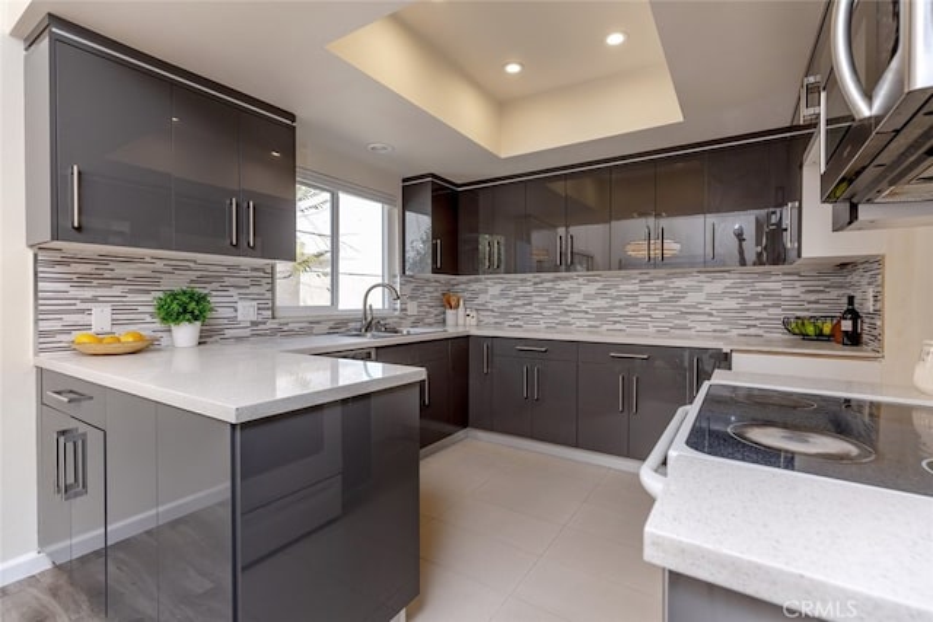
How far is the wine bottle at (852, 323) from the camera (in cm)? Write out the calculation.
Opposite edges: (850, 294), (850, 346)
True span ≈ 30.1 cm
Span in pixels = 346 - 294 = 52 px
Focal length ≈ 430 px
Distance = focal length * true span / span in pixels = 430 * 30.1 / 52 = 248.9 cm
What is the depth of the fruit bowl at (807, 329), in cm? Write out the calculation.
Opposite edges: (781, 321), (837, 321)
True span ≈ 35.8 cm
Span in pixels = 837 - 781 = 56 px
Distance = focal length * true span / span in pixels = 430 * 35.8 / 56 = 274.9 cm
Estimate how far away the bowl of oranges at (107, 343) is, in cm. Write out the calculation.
Opposite edges: (71, 344), (153, 343)
True span ≈ 34.8 cm
Span in pixels = sqrt((153 - 71)^2 + (344 - 343)^2) = 82 px
Distance = focal length * true span / span in pixels = 430 * 34.8 / 82 = 182.5 cm
